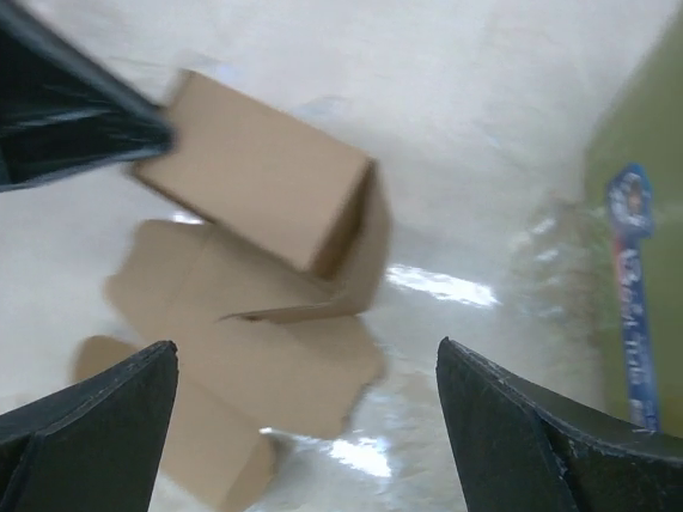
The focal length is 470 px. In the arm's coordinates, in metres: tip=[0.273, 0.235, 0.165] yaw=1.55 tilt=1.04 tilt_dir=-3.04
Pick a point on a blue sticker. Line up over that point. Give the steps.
Blue sticker: at (630, 194)
Spot straight below the gripper: (360, 358)
Offset right in the image: about 0.123 m
Offset up in the image: about 0.065 m
Image right, in the arm's axes = (cos(yaw), sin(yaw)) = (cos(1.55), sin(1.55)) = (0.021, 1.000)
Image up, in the arm's axes = (-sin(yaw), cos(yaw)) = (-1.000, 0.021)
Move = offset right * image right + offset up * image up = 0.123 * (0.021, 1.000) + 0.065 * (-1.000, 0.021) = (-0.062, 0.124) m
New position = tip + move = (0.273, 0.235) + (-0.062, 0.124) = (0.211, 0.359) m
Distance to move = sqrt((-0.062)^2 + 0.124^2) = 0.139 m
Lined up before the move (within 0.02 m)? 0.139 >= 0.02, so no
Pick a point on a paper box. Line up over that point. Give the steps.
Paper box: at (258, 290)
Spot straight below the gripper: (360, 358)
Offset right in the image: about -0.067 m
Offset up in the image: about 0.046 m
Image right, in the arm's axes = (cos(yaw), sin(yaw)) = (cos(1.55), sin(1.55)) = (0.021, 1.000)
Image up, in the arm's axes = (-sin(yaw), cos(yaw)) = (-1.000, 0.021)
Move = offset right * image right + offset up * image up = -0.067 * (0.021, 1.000) + 0.046 * (-1.000, 0.021) = (-0.047, -0.066) m
New position = tip + move = (0.273, 0.235) + (-0.047, -0.066) = (0.226, 0.169) m
Distance to move = sqrt((-0.047)^2 + (-0.066)^2) = 0.081 m
Lined up before the move (within 0.02 m)? 0.081 >= 0.02, so no
